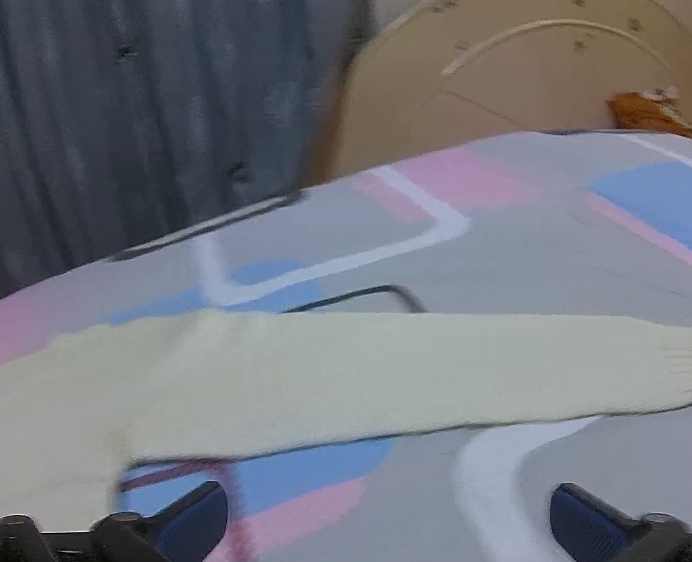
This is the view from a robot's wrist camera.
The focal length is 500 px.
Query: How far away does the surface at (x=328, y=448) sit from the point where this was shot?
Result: approx. 280 mm
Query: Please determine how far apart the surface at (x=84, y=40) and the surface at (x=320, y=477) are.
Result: approx. 1360 mm
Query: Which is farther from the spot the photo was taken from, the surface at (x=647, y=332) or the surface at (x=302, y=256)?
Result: the surface at (x=302, y=256)
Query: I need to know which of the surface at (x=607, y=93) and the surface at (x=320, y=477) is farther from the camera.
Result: the surface at (x=607, y=93)
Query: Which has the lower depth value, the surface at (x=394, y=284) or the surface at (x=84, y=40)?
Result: the surface at (x=394, y=284)
